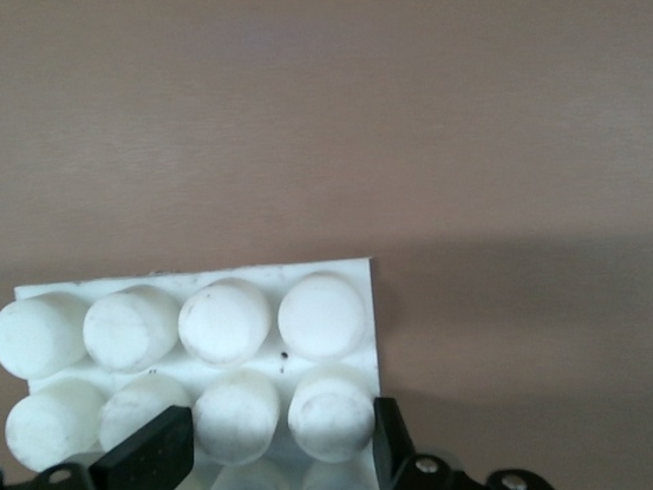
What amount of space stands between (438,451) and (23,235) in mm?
168

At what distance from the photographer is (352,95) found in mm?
155

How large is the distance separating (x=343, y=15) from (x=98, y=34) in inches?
3.38

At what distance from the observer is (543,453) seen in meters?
0.16

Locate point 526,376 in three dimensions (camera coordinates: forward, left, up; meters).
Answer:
(0.158, -0.068, -0.045)

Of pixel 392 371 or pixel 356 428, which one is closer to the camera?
pixel 356 428

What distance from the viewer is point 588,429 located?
158 millimetres

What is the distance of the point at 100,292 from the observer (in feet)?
0.51

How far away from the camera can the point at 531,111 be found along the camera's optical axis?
0.15 m

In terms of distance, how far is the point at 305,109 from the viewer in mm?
156

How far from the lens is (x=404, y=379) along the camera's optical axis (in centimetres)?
16.0

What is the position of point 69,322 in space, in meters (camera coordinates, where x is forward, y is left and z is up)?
(0.146, 0.084, -0.025)

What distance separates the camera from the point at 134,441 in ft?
0.40

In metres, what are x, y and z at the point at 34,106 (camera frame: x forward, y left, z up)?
(0.161, 0.105, 0.050)

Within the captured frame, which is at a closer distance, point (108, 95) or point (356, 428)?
point (356, 428)

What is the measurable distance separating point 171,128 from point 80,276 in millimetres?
64

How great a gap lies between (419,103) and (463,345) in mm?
84

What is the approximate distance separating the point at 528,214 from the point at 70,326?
0.16 meters

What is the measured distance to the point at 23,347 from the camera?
14.1cm

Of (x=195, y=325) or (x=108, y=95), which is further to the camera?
(x=108, y=95)

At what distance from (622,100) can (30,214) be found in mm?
209
